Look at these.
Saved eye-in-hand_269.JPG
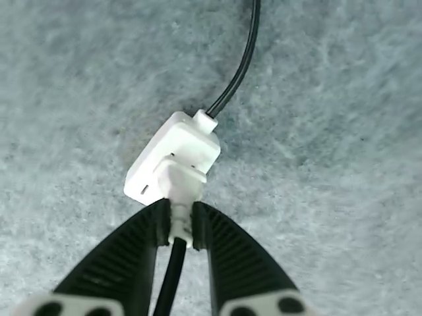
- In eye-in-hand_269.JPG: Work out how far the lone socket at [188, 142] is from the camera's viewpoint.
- About 14.5 cm
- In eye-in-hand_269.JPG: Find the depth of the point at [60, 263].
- About 20.4 cm
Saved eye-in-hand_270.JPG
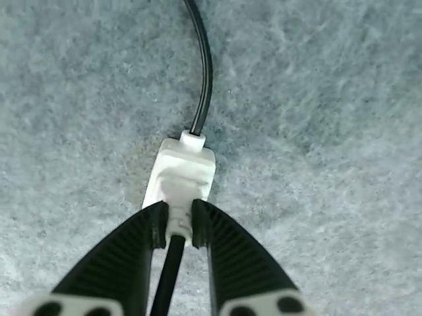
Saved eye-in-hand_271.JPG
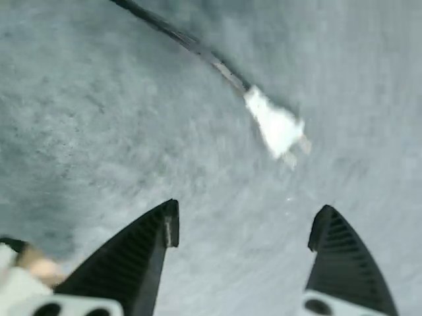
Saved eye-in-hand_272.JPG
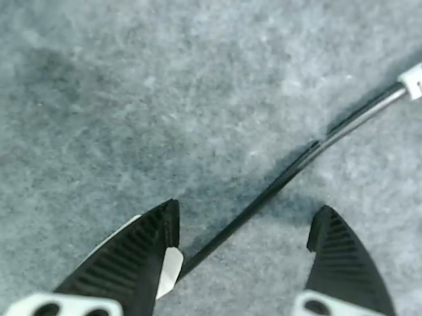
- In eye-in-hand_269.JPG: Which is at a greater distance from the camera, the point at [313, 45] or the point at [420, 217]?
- The point at [420, 217]
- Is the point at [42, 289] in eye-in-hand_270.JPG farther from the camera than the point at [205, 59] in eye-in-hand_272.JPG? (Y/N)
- Y
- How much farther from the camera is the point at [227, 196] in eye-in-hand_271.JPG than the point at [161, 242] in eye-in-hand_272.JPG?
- 9.8 cm
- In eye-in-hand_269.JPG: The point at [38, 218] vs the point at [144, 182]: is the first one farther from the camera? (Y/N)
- Y
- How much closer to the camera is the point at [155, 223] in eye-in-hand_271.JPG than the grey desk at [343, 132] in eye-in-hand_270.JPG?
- 2.5 cm
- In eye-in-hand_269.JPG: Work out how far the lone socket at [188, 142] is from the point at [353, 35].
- About 11.0 cm
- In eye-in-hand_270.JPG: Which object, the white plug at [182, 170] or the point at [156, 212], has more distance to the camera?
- The white plug at [182, 170]
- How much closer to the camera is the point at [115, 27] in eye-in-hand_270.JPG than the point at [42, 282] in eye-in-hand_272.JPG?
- 7.5 cm
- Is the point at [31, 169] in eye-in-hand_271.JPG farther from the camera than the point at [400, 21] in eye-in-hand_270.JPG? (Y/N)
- Y
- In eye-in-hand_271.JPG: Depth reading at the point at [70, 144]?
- About 17.8 cm
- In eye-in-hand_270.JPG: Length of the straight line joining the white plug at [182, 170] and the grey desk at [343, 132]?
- About 7.4 cm
